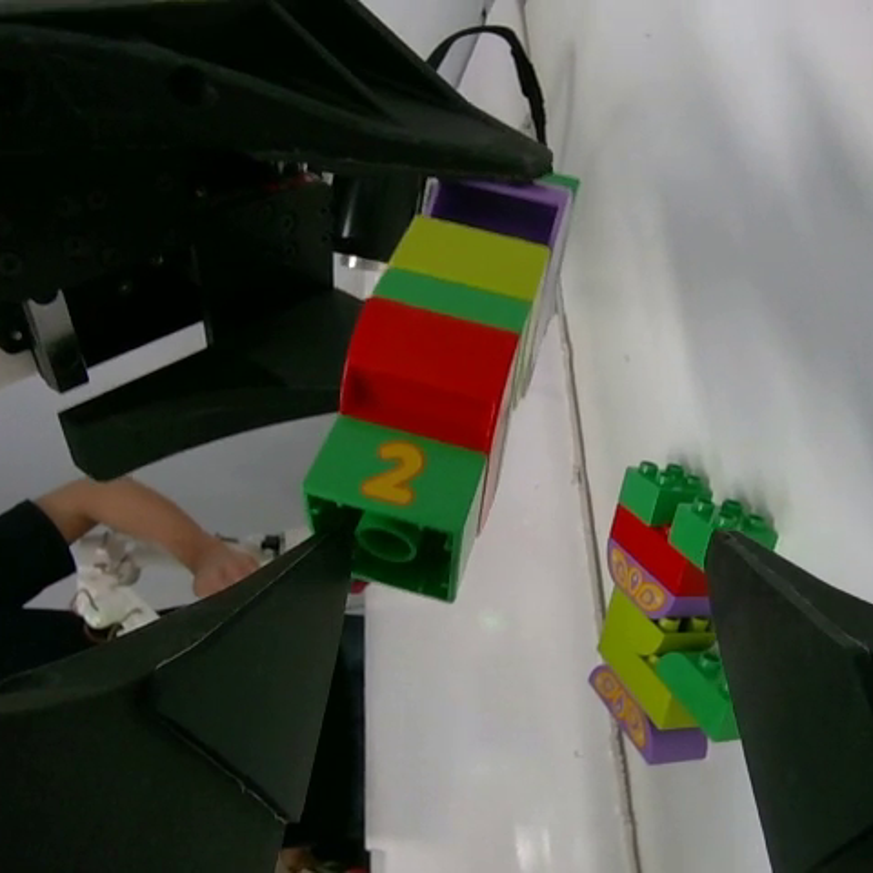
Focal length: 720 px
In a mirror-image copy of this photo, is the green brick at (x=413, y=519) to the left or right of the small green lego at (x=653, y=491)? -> right
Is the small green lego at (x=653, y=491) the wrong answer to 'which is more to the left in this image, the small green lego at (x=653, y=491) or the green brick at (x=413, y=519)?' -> yes
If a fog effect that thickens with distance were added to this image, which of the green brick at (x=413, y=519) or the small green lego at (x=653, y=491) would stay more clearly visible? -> the green brick
